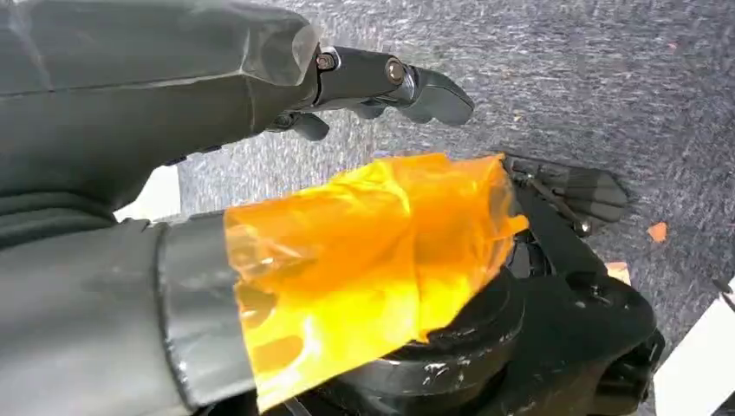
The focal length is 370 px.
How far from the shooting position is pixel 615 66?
1.678 feet

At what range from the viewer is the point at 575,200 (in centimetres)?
57.0

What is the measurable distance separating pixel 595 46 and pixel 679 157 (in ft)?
0.63

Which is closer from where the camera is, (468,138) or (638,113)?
(638,113)

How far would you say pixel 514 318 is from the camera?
161mm

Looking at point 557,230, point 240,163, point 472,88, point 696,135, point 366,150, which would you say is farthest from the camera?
point 240,163

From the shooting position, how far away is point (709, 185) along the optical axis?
491 millimetres

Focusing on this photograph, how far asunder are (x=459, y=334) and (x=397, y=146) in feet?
2.05

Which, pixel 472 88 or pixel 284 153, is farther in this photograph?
pixel 284 153

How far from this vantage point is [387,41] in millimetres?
694

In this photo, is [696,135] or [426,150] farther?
[426,150]

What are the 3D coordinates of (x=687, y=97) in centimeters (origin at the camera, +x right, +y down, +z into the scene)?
(40.9, -14.7, 47.8)

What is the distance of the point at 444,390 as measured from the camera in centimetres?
14.1

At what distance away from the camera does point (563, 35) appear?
0.54 m

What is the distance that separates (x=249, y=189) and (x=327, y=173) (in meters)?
0.31

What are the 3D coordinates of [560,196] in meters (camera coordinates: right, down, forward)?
(0.291, -0.021, 0.577)

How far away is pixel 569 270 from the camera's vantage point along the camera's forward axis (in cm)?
29.3

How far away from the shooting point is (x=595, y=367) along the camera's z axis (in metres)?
0.20

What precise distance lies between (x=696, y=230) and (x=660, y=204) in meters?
0.06

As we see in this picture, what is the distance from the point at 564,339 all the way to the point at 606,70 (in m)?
0.47

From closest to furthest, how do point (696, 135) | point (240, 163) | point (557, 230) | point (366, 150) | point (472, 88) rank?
1. point (557, 230)
2. point (696, 135)
3. point (472, 88)
4. point (366, 150)
5. point (240, 163)

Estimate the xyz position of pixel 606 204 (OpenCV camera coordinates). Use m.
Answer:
(0.350, -0.009, 0.555)

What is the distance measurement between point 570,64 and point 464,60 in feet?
0.54
